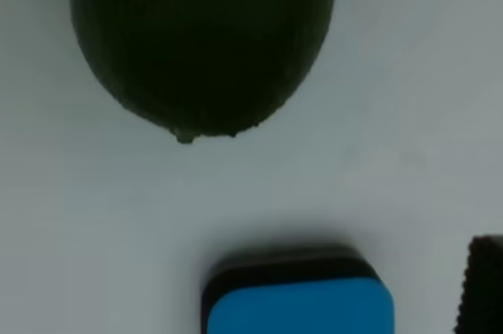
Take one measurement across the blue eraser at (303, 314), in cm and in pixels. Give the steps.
Real size ≈ 5.2 cm
Edges: (203, 314), (393, 314)
Apparent size = 393 − 203 = 190 px
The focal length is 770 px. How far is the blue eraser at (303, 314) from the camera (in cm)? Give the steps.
Depth = focal length × real size ÷ apparent size = 770 × 5.2 ÷ 190 = 21.1 cm
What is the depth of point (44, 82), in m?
0.19
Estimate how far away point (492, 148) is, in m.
0.21
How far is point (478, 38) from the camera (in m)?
0.20
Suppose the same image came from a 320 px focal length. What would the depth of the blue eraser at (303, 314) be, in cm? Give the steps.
Depth = focal length × real size ÷ apparent size = 320 × 5.2 ÷ 190 = 8.8 cm
